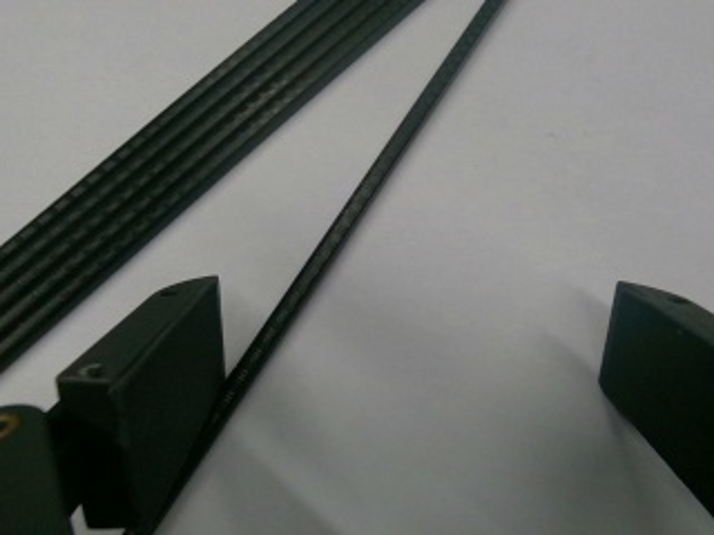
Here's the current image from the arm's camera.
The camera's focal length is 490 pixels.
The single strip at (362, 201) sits 126 mm from the camera.
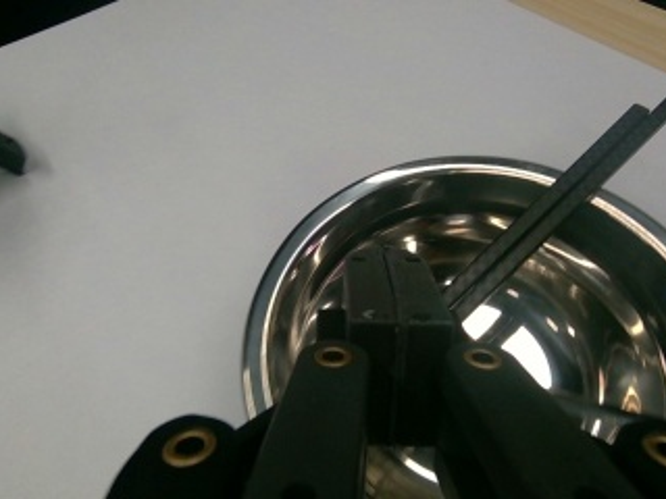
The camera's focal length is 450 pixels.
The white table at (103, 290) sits 214 mm from the camera.
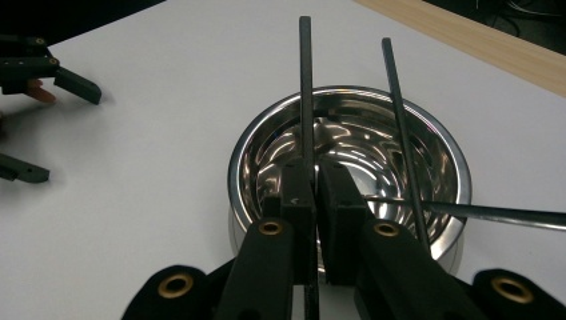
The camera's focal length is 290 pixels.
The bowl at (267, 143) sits 203 mm from the camera.
